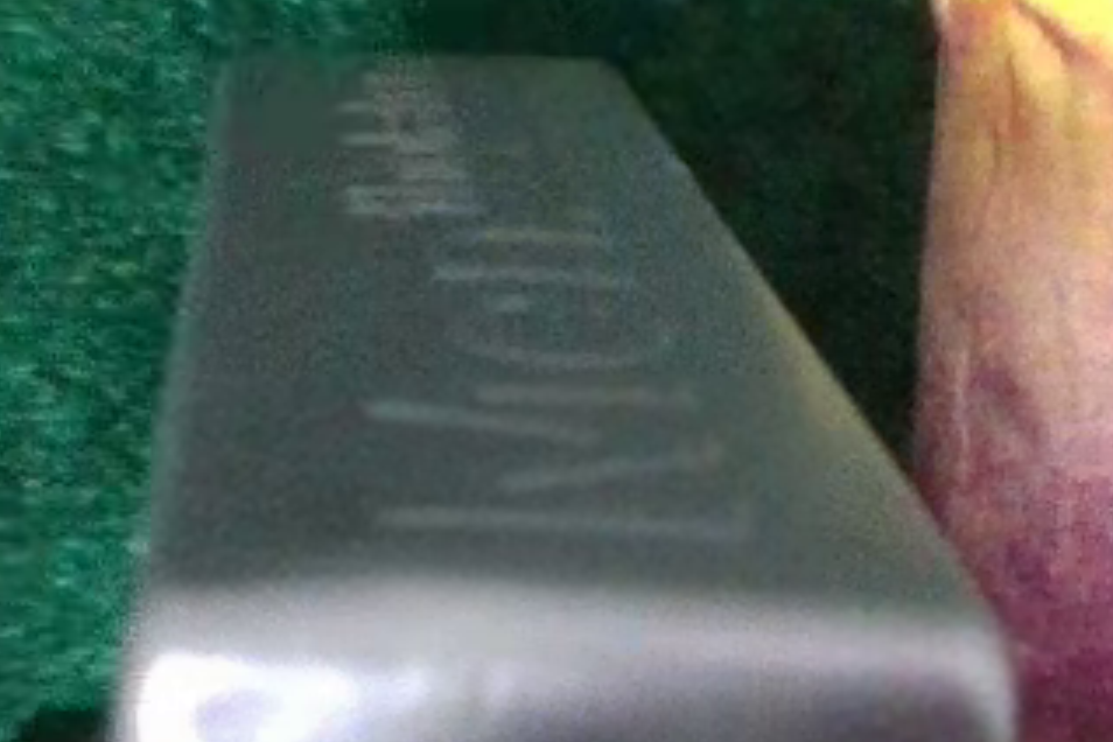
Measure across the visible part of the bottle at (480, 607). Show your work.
Physical size ≈ 3.2 cm
Edges: (138, 607), (981, 607)
Apparent size = 981 − 138 = 843 px
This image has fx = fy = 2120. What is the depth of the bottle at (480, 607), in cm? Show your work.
Distance from the camera = focal length × physical size / apparent size = 2120 × 3.2 / 843 = 8.0 cm
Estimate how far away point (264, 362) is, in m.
0.100
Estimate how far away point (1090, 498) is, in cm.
15.1
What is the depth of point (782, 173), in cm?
17.5
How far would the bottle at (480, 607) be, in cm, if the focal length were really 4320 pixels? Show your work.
Distance from the camera = focal length × physical size / apparent size = 4320 × 3.2 / 843 = 16.4 cm
